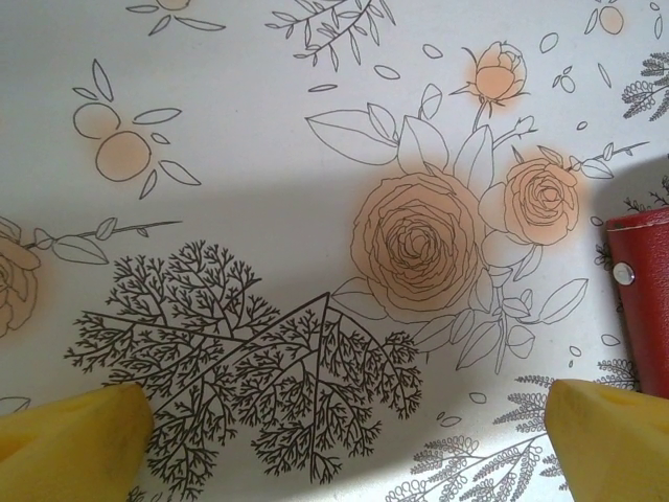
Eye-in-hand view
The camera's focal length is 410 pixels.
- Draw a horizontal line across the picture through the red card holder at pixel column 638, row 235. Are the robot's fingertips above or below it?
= Below.
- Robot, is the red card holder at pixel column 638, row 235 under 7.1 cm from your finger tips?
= Nope.
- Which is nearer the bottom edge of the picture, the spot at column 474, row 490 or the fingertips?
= The spot at column 474, row 490.
